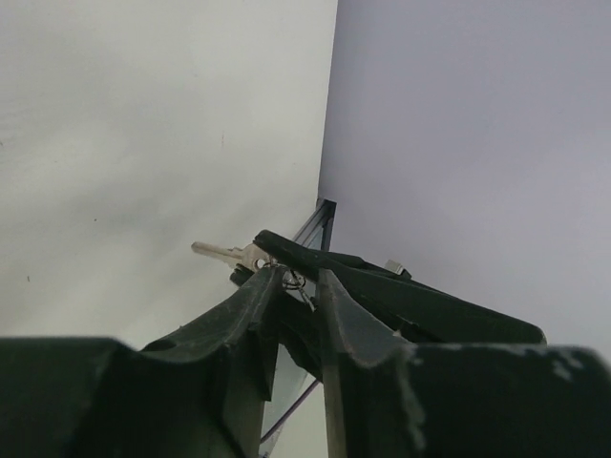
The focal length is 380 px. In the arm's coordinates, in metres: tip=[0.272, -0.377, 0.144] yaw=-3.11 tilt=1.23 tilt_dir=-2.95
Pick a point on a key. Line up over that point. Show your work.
Key: pixel (253, 258)
Going straight down, the gripper lands at: (42, 201)
Offset right in the picture: about 0.011 m
Offset up in the picture: about -0.010 m
Picture right, in the arm's axes = (cos(yaw), sin(yaw)) = (cos(-3.11), sin(-3.11)) = (-1.000, -0.032)
Picture up, in the arm's axes = (-sin(yaw), cos(yaw)) = (0.032, -1.000)
Move = offset right * picture right + offset up * picture up = 0.011 * (-1.000, -0.032) + (-0.010) * (0.032, -1.000) = (-0.011, 0.010) m
New position = tip + move = (0.272, -0.377) + (-0.011, 0.010) = (0.261, -0.367) m
Distance to move = sqrt((-0.011)^2 + 0.010^2) = 0.015 m
Lined up already (within 0.02 m)? 0.015 < 0.02, so yes
